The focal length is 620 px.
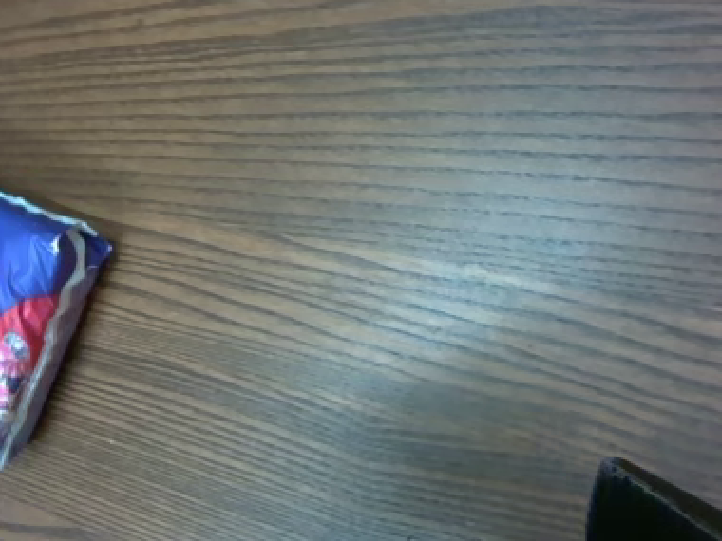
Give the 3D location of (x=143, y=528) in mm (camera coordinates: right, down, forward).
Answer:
(-106, 126, 289)

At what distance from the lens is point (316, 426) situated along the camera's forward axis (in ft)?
0.918

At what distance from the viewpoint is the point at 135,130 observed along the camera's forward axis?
1.022 feet

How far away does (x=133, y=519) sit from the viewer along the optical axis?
29.0 centimetres

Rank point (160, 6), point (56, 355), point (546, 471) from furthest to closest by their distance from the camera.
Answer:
1. point (160, 6)
2. point (56, 355)
3. point (546, 471)

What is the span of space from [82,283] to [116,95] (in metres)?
0.106

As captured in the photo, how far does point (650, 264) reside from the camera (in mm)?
263

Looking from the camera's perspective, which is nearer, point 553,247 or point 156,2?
point 553,247

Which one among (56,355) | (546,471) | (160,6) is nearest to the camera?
(546,471)

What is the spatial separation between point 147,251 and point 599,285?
0.210 metres

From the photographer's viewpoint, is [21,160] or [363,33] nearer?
[363,33]

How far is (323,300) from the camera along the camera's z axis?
285 mm

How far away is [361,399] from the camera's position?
0.911ft

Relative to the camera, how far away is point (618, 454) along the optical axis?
25.8 cm

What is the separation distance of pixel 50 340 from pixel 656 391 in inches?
10.27

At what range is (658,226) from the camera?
26.5cm

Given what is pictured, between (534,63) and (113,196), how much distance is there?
0.214 meters

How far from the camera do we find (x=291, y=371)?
0.933 feet

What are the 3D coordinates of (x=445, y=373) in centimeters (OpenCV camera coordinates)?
(3.5, 4.4, 27.3)

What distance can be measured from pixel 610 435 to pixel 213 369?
174 mm

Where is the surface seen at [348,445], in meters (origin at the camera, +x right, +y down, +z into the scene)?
(-0.006, 0.078, 0.277)

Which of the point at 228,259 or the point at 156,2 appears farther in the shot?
the point at 156,2

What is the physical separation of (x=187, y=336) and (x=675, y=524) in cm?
24.9
